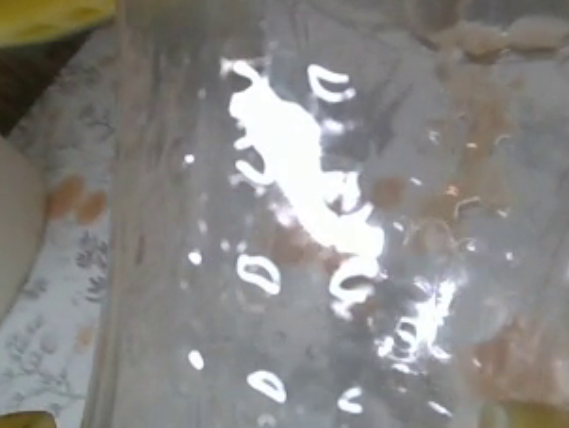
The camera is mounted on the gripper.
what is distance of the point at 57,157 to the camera 57.0 centimeters
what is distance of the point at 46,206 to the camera 53.9 centimeters
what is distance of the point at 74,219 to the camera 51.1 centimeters
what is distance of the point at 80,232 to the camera 49.7 centimeters
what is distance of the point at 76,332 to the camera 44.3 centimeters
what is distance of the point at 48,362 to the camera 44.2 centimeters
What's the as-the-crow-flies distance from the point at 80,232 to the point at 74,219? 1.8 centimeters
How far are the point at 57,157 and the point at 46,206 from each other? 4.9 centimeters
